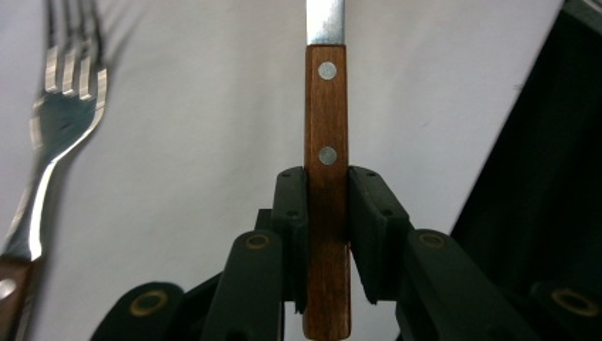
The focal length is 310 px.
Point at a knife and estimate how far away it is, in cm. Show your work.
Pixel: (327, 142)
Endpoints: (305, 170), (347, 170)
Size in pixels = 347 - 305 = 42 px
Actual size ~ 1.2 cm
Depth = focal length * actual size / size in pixels = 310 * 1.2 / 42 = 8.9 cm
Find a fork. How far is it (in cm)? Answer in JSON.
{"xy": [61, 107], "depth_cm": 12.5}
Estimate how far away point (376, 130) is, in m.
0.147
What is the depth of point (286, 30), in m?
0.143
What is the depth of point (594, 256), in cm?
20.0
